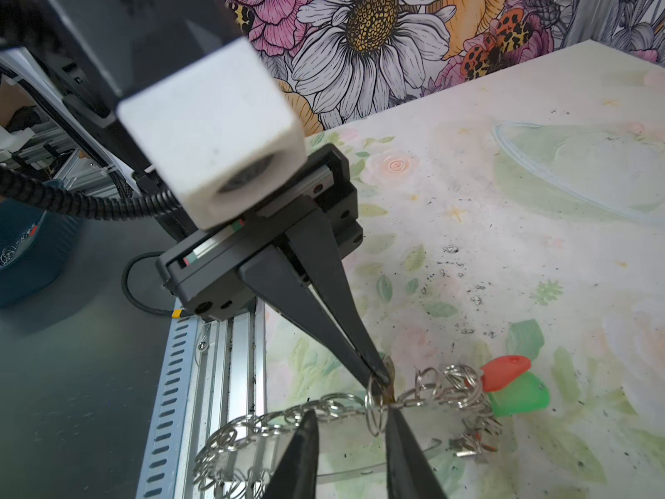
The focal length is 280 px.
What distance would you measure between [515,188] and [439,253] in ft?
0.477

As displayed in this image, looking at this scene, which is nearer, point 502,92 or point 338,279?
point 338,279

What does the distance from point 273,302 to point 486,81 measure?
63.9 cm

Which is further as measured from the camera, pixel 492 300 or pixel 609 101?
pixel 609 101

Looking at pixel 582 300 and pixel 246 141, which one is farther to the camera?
pixel 582 300

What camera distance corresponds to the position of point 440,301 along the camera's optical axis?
0.300 m

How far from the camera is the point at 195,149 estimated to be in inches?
2.26

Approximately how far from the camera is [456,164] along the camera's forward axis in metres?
0.428

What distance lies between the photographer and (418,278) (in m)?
0.325

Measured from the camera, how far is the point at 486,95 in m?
0.523

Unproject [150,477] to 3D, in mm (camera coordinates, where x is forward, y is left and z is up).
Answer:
(274, 176, -207)

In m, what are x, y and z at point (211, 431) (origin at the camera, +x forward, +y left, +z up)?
(0.286, 0.122, -0.174)

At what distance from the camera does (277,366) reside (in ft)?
1.009

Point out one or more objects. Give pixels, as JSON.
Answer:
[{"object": "green tag", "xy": [521, 395]}, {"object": "blue bin", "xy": [3, 255]}, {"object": "keyring", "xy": [262, 426]}]

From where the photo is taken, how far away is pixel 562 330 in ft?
0.818

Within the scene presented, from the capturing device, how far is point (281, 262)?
125 mm

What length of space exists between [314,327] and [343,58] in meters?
0.581

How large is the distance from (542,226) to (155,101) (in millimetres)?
392
